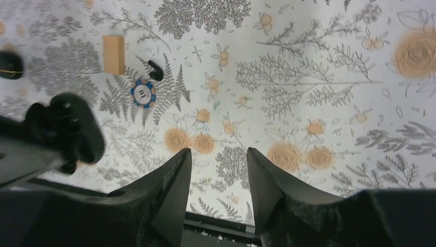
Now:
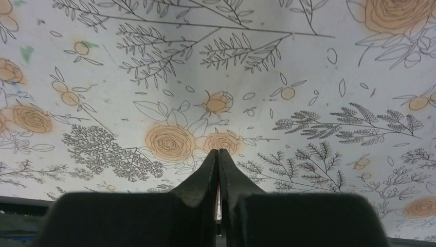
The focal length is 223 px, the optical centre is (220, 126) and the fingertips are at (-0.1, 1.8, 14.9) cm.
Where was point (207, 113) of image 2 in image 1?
[309, 135]
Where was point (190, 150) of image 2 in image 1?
[296, 164]
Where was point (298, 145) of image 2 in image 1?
[377, 157]
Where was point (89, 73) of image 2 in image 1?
[243, 113]
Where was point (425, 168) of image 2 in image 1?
out of view
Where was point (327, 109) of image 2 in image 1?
[392, 127]
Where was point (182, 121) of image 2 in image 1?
[293, 141]
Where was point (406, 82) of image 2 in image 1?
out of view
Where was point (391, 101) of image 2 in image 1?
out of view
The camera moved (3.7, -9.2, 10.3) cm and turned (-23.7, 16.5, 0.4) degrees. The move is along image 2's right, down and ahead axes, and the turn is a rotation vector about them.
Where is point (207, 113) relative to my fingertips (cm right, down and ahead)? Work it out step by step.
Match in image 1: (309, 135)
Lens distortion: small
With the camera's turn undone = (309, 135) rotated by (23.7, -16.5, -0.4) degrees = (243, 40)
Disparity in y = 40 − 113 = -73 px
Pixels from centre = 40 − 126 = -86 px
Depth = (focal length × move down − pixels from centre × move ahead) ÷ disparity = (223 × (-9.2) − (-86) × 10.3) ÷ (-73) = (-2051.6 − (-885.8)) ÷ (-73) = -1165.8 ÷ (-73) = 16.0 cm
Right of the camera = (x − centre x) × depth ÷ focal length = (207 − 220) × 16.0 ÷ 223 = -0.9 cm
Down from the camera = (y − centre y) × depth ÷ focal length = (113 − 126) × 16.0 ÷ 223 = -0.9 cm
Offset = (right, down, depth) − fingertips = (-0.9, -0.9, 16.0) − (-0.1, 1.8, 14.9) = (-0.8, -2.7, 1.1) cm
Between the fingers? no
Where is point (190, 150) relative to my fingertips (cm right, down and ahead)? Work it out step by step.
Match in image 1: (296, 164)
Lens distortion: small
With the camera's turn undone = (296, 164) rotated by (23.7, -16.5, -0.4) degrees = (229, 70)
Disparity in y = 70 − 150 = -80 px
Pixels from centre = 70 − 126 = -56 px
Depth = (focal length × move down − pixels from centre × move ahead) ÷ disparity = (223 × (-9.2) − (-56) × 10.3) ÷ (-80) = (-2051.6 − (-576.8)) ÷ (-80) = -1474.8 ÷ (-80) = 18.4 cm
Right of the camera = (x − centre x) × depth ÷ focal length = (190 − 220) × 18.4 ÷ 223 = -2.5 cm
Down from the camera = (y − centre y) × depth ÷ focal length = (150 − 126) × 18.4 ÷ 223 = 2.0 cm
Offset = (right, down, depth) − fingertips = (-2.5, 2.0, 18.4) − (-0.1, 1.8, 14.9) = (-2.4, 0.2, 3.5) cm
Between the fingers? no
